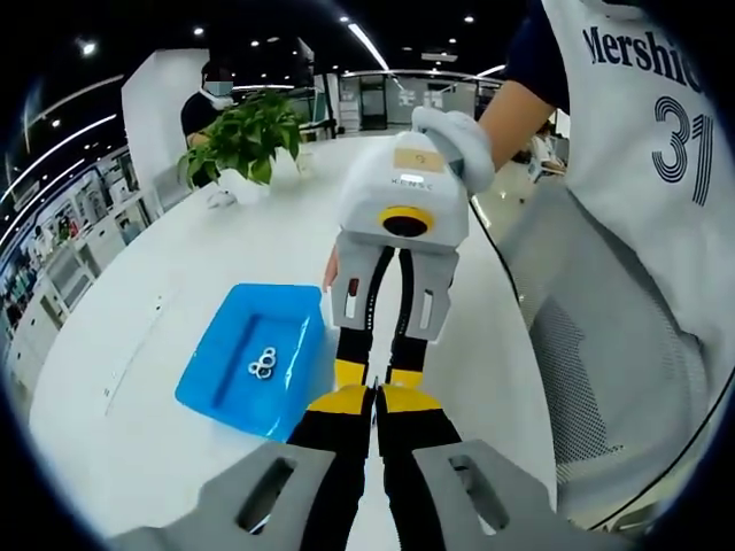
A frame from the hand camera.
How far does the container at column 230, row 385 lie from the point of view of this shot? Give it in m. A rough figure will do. ~0.22 meters.
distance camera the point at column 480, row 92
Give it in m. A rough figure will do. ~4.26 meters.
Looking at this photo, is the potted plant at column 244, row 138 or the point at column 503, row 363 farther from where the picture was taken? The potted plant at column 244, row 138.
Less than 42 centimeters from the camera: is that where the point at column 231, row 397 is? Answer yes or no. Yes.
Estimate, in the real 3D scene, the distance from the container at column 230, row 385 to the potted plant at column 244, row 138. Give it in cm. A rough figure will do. ~55 centimeters.
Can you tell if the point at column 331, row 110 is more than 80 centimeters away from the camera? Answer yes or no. Yes.
